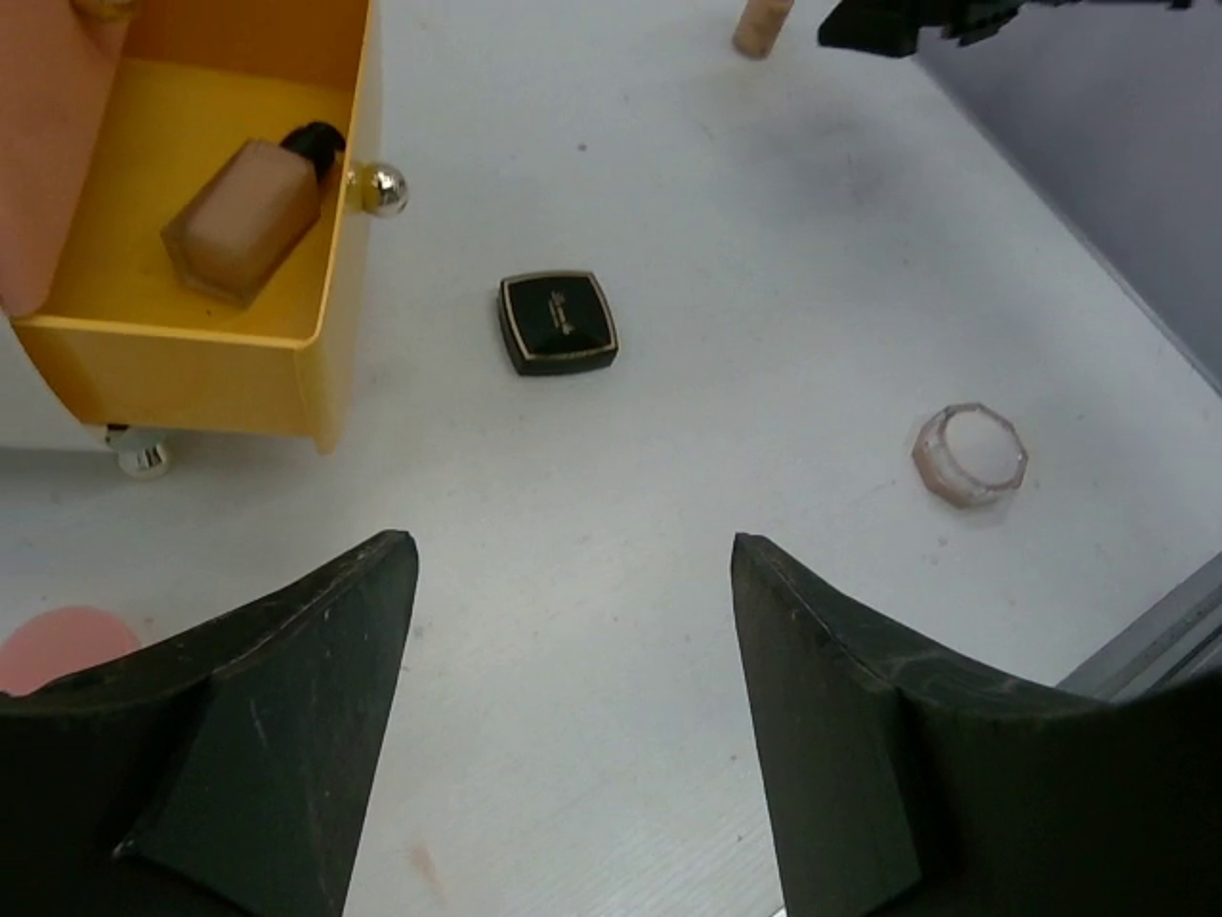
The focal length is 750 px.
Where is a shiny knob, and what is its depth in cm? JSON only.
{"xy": [384, 186], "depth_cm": 31.7}
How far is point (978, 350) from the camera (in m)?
0.565
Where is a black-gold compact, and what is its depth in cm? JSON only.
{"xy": [558, 325], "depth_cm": 46.0}
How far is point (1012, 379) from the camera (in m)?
0.559
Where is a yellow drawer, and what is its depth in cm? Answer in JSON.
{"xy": [134, 348], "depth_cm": 24.2}
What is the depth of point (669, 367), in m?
0.491
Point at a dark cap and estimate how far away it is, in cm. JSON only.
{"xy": [316, 142], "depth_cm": 33.7}
